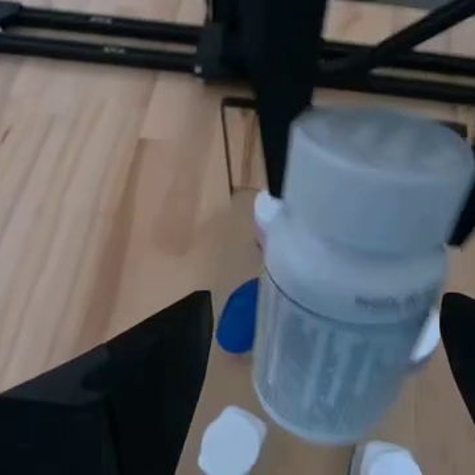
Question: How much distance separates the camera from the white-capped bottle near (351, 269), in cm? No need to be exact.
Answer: 10 cm

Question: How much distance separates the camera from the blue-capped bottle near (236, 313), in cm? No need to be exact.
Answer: 32 cm

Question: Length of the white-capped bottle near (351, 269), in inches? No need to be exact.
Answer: 4 in

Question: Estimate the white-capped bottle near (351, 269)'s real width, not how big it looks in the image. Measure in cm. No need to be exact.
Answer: 5 cm

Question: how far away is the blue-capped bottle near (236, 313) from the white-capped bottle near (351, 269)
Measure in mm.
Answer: 237 mm

